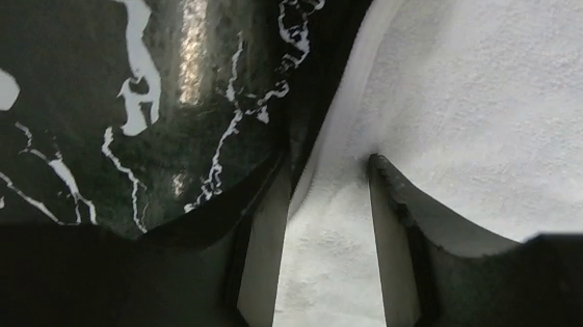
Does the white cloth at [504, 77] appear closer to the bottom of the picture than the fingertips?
nope

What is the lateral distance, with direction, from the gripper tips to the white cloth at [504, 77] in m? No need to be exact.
right: 0.06

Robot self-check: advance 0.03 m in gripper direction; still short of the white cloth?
nope

